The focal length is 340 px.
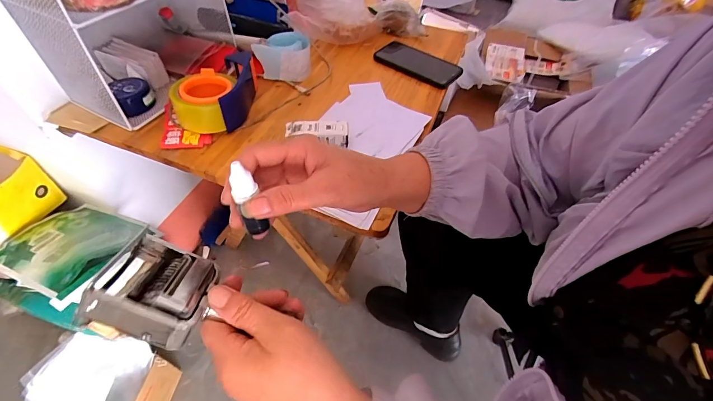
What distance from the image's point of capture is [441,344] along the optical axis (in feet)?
2.574

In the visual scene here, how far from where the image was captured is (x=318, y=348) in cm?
23.3

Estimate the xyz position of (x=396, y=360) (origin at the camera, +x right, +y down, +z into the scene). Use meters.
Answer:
(0.094, 0.376, 0.805)

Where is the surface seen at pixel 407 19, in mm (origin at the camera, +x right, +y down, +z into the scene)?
(106, -376, 710)

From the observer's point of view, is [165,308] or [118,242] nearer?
[165,308]

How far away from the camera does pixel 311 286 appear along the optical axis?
0.923m

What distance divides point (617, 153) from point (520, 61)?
1189 mm

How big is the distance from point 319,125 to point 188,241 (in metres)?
0.700

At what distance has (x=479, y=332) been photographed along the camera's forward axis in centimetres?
87.2

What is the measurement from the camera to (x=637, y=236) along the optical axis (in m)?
0.220

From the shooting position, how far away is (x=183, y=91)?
493 millimetres

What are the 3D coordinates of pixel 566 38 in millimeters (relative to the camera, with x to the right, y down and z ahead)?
(794, -610, 1292)

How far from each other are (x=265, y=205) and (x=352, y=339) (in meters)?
0.667

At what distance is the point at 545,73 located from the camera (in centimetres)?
121.7

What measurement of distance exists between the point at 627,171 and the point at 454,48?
546 mm

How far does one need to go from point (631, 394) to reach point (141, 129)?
628mm

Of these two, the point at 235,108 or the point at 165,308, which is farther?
the point at 235,108

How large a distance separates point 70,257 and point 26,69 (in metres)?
0.297

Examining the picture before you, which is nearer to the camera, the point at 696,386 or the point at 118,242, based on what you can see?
the point at 696,386

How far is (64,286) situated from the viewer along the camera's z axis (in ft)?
1.762

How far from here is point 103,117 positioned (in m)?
0.537

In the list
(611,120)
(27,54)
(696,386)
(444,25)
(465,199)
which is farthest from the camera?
(444,25)

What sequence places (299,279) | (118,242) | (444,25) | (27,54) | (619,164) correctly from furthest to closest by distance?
1. (444,25)
2. (299,279)
3. (118,242)
4. (27,54)
5. (619,164)
